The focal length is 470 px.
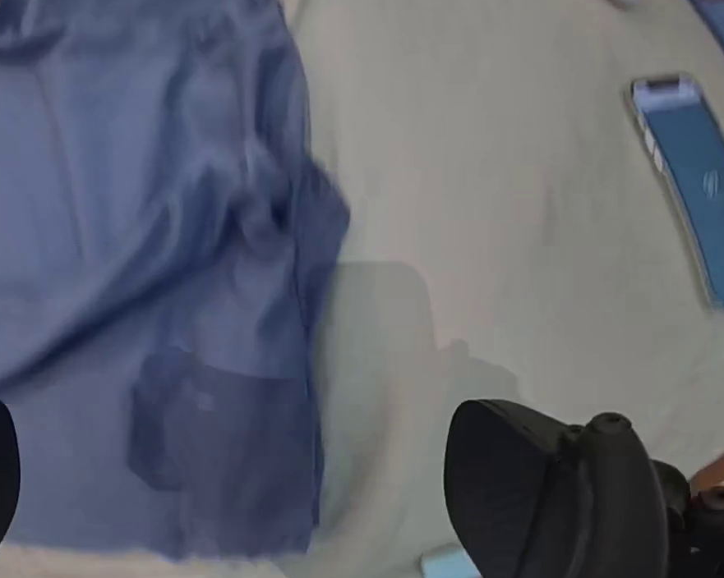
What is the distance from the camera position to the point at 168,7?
24.5 cm

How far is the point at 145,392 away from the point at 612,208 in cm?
25.5

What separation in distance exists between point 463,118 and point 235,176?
127mm

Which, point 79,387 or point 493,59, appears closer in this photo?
point 79,387

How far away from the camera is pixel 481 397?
0.210 metres

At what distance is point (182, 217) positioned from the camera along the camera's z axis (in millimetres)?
205

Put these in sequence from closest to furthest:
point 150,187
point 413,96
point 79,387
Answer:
point 79,387, point 150,187, point 413,96

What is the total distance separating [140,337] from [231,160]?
0.098m

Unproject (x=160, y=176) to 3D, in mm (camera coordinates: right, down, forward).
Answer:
(-101, -56, 216)

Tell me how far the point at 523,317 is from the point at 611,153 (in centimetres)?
11.6

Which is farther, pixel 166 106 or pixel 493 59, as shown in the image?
pixel 493 59

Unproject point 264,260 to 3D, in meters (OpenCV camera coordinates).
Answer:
(-0.044, -0.013, 0.210)

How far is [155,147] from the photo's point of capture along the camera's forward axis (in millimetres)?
219

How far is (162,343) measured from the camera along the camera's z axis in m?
0.200

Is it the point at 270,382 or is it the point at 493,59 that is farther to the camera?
the point at 493,59

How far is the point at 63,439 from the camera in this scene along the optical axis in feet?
0.603

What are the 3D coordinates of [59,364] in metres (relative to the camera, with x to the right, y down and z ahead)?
(-0.141, 0.043, 0.191)

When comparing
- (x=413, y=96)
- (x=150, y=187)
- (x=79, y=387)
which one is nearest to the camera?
(x=79, y=387)

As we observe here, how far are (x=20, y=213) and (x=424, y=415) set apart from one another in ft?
0.770

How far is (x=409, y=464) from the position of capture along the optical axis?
0.200 meters

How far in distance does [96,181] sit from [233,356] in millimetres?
121

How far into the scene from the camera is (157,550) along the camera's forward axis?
17.8cm

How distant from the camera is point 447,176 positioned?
23.4 centimetres
